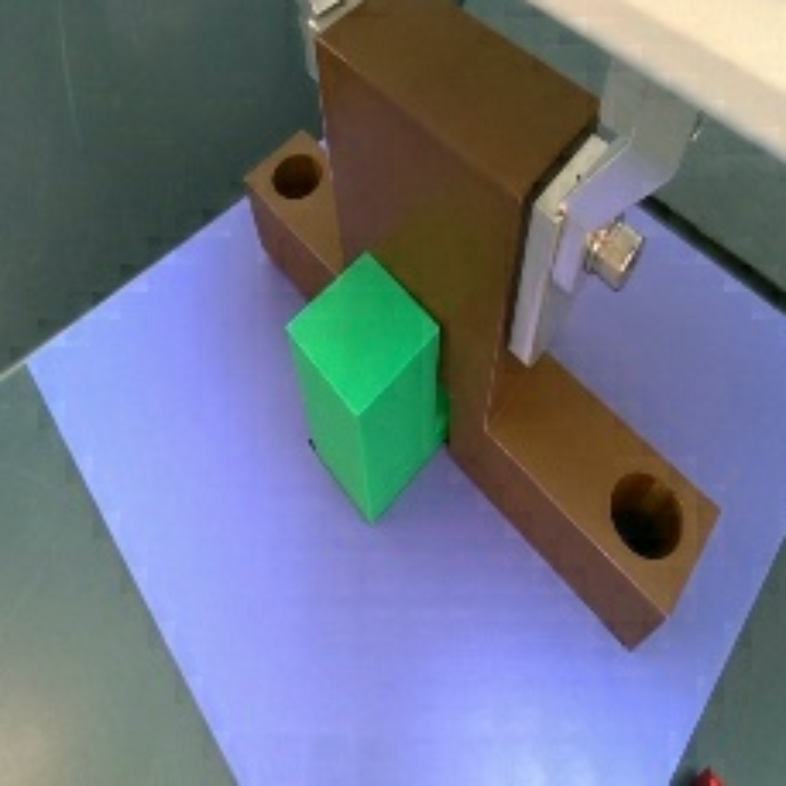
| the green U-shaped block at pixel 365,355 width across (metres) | 0.06 |
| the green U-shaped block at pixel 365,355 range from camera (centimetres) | 14 |
